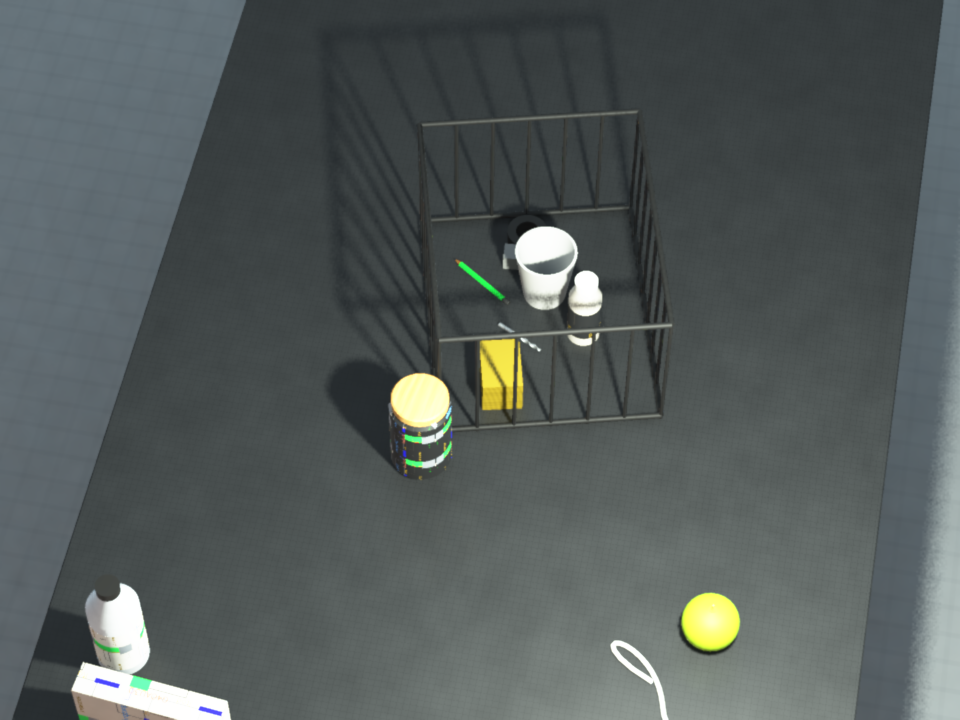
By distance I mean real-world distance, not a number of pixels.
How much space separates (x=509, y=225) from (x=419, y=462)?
0.417 meters

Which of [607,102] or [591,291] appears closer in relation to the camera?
[591,291]

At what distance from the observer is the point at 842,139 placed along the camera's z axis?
3601mm

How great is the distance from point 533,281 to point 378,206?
287 millimetres

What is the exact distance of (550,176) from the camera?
3.561 m

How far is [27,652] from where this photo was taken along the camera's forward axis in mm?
3881

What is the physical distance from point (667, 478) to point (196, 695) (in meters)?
0.687

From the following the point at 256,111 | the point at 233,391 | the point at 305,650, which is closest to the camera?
the point at 305,650

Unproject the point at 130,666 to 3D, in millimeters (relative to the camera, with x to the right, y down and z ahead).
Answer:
(-429, 376, 3112)

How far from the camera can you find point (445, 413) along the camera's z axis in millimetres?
3189

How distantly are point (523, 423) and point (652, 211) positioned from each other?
0.326 m

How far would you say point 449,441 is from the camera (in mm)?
3249

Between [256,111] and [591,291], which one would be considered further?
[256,111]

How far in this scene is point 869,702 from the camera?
12.604 ft

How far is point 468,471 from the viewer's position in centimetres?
329.2

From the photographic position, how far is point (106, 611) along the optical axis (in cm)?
301.5

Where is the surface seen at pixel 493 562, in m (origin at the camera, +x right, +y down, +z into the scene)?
(0.017, 0.257, 3.218)
